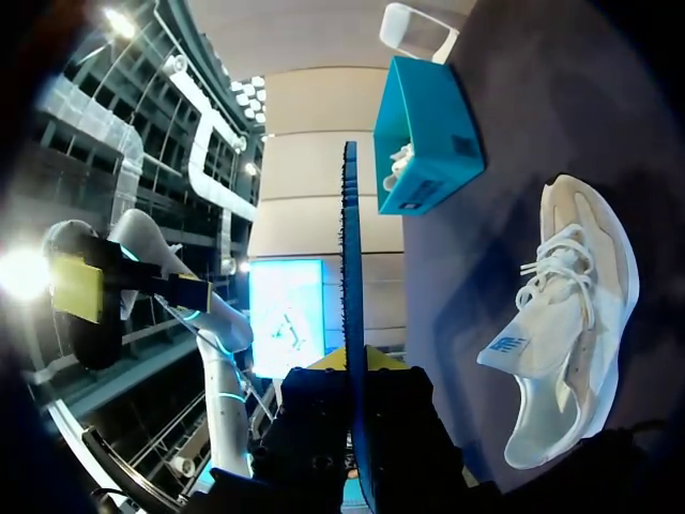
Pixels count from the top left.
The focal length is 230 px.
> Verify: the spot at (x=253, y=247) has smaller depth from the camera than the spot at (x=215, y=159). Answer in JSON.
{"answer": true}
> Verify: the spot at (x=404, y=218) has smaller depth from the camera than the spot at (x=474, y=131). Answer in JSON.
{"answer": false}
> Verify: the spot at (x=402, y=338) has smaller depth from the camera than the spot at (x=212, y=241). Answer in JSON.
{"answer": true}
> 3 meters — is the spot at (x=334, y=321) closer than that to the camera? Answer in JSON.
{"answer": true}
